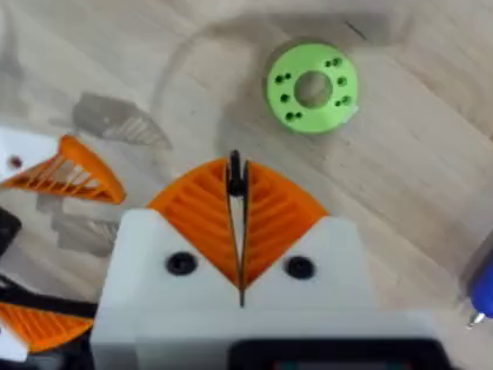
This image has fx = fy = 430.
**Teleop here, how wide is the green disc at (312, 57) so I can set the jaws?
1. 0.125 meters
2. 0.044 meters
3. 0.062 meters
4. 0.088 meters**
4.

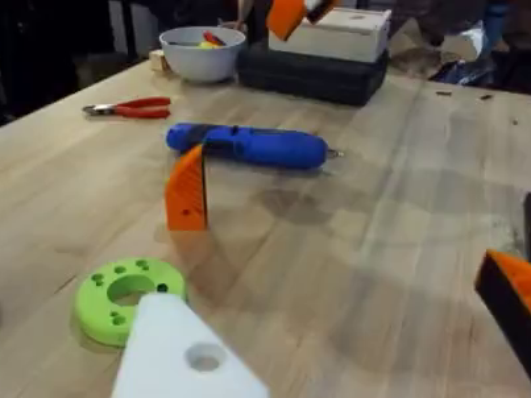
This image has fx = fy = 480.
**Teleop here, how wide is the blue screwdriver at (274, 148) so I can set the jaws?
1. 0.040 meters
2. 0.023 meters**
1.

